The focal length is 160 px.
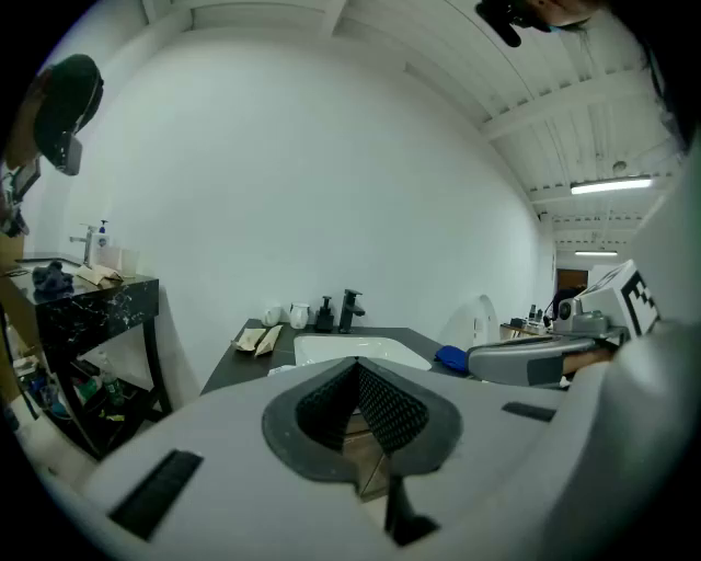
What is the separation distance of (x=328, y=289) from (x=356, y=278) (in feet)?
0.44

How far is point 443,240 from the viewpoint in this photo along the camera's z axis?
2.820ft

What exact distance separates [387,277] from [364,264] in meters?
0.14

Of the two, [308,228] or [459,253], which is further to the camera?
[459,253]

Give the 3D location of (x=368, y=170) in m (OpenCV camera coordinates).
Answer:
(0.077, -0.507, 0.686)

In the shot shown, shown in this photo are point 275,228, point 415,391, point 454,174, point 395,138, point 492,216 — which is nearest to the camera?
point 415,391

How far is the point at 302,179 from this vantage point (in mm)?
608

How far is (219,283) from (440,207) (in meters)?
1.14

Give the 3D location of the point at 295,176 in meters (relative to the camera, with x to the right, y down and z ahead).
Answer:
(-0.234, -0.421, 0.596)

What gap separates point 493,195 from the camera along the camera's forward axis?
0.99 meters

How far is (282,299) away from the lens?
2.076 feet

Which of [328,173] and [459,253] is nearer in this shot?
[328,173]

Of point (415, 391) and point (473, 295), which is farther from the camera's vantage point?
point (473, 295)

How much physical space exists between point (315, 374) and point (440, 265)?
0.96 metres

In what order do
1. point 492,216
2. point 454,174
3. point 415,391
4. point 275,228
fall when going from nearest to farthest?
point 415,391
point 275,228
point 454,174
point 492,216

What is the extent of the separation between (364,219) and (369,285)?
29.8cm

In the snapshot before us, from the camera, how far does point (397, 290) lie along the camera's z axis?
2.641ft

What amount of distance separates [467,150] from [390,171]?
76.3cm

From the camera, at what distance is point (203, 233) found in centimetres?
49.1

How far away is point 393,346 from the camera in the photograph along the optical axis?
0.64m

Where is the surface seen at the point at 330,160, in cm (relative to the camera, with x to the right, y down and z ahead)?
(-9.6, -52.3, 63.2)

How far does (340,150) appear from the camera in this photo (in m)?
0.64

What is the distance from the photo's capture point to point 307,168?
607 millimetres
